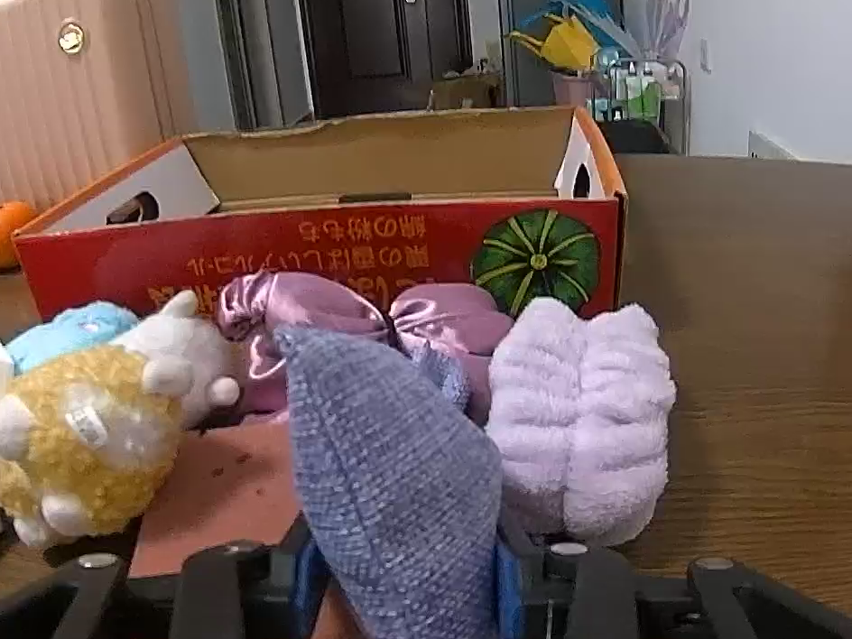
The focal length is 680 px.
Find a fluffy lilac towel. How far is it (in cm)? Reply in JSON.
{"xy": [578, 422], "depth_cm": 19.7}
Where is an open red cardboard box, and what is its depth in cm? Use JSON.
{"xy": [313, 250], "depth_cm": 30.9}
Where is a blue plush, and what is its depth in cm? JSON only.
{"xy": [69, 333], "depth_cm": 29.1}
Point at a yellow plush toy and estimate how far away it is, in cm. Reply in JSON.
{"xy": [80, 439], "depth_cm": 16.6}
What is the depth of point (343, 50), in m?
4.458
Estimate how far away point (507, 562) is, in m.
0.104
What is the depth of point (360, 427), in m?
0.100
